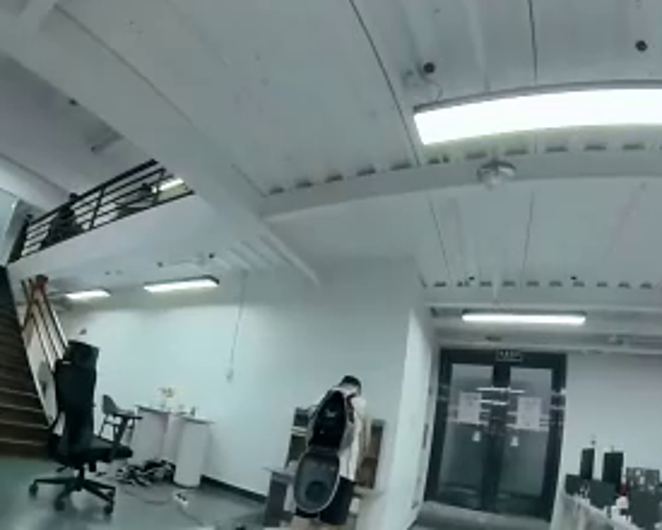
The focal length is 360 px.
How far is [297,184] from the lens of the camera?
103.51 inches

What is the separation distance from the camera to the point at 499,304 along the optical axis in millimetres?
3675

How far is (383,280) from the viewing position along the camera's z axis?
3.496m

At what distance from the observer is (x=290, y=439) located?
9.926 ft

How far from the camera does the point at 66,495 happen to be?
59.97 inches

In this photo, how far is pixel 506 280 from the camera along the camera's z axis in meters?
3.628

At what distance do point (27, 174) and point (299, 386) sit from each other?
554.1 centimetres

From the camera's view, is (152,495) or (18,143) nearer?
(152,495)

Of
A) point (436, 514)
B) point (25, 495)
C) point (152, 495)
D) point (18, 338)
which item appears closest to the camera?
point (25, 495)

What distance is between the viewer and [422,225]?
297.4cm

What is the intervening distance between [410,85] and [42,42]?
1715 millimetres

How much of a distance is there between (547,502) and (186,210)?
544.1 centimetres

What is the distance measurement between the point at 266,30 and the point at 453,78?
2.901 ft

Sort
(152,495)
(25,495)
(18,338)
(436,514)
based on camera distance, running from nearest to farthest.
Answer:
(25,495) → (152,495) → (18,338) → (436,514)

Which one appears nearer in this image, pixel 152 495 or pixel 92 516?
pixel 92 516

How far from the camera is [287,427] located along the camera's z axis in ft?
10.223

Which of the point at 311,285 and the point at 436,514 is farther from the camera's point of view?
the point at 436,514

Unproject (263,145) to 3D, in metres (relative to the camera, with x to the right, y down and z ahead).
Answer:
(-0.401, -0.765, 2.310)

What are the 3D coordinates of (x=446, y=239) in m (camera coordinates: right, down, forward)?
(0.948, -0.220, 3.112)

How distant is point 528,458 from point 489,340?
1641 mm

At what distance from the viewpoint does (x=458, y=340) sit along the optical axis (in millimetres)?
5049

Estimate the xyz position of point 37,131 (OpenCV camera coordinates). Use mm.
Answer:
(-4199, -2295, 4378)

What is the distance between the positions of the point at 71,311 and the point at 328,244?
3.521 meters
